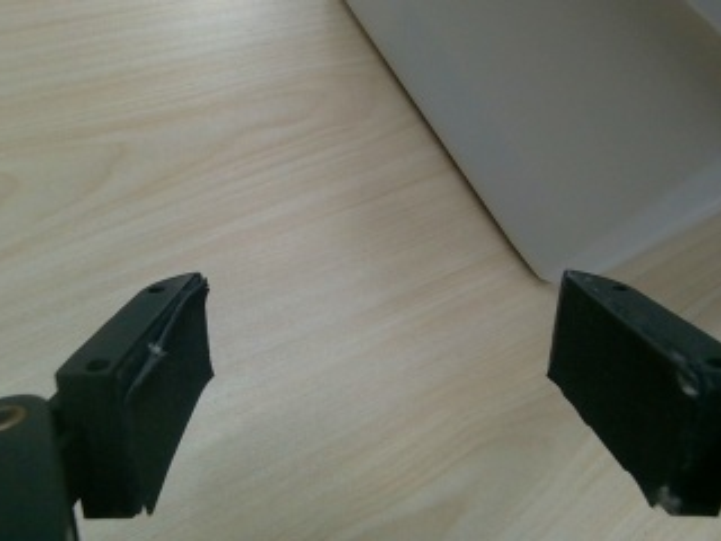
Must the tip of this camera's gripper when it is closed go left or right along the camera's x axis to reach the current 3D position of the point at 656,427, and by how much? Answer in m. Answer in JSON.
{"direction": "right", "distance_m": 0.040}

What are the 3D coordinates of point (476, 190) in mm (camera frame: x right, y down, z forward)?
(52, -36, 225)

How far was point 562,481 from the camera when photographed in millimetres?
180

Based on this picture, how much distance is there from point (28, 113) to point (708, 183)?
9.55 inches

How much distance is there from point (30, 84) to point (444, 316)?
0.656ft

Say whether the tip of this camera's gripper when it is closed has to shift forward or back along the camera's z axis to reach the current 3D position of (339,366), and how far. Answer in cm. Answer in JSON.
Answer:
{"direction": "forward", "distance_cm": 6.7}

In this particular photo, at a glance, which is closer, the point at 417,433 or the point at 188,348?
the point at 188,348

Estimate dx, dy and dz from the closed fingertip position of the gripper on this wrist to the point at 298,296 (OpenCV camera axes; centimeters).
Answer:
(-2.7, 0.2, 7.5)

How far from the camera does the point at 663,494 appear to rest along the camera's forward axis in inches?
2.88

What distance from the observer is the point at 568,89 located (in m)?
0.164

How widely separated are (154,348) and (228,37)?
0.207 meters

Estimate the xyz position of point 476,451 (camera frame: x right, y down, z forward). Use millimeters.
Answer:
(42, 66, 180)

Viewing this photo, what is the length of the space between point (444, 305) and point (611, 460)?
0.085 m

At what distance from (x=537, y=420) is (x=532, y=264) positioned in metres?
0.064

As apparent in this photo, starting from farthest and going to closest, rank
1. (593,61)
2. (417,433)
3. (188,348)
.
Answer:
(417,433), (593,61), (188,348)

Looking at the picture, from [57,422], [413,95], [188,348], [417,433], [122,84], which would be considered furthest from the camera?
[413,95]

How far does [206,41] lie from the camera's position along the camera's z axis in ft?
0.759

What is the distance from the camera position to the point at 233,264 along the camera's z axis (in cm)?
18.8

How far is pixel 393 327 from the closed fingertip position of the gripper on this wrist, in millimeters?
81

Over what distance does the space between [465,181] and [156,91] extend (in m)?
0.146

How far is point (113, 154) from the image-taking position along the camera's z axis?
7.67 inches

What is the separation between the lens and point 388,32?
0.774 feet

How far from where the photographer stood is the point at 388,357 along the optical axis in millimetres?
187

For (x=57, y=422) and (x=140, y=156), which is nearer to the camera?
(x=57, y=422)

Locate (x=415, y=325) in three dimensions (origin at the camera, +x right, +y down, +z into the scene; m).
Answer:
(0.022, 0.022, 0.196)

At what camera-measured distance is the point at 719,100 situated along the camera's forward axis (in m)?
0.125

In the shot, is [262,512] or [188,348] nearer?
[188,348]
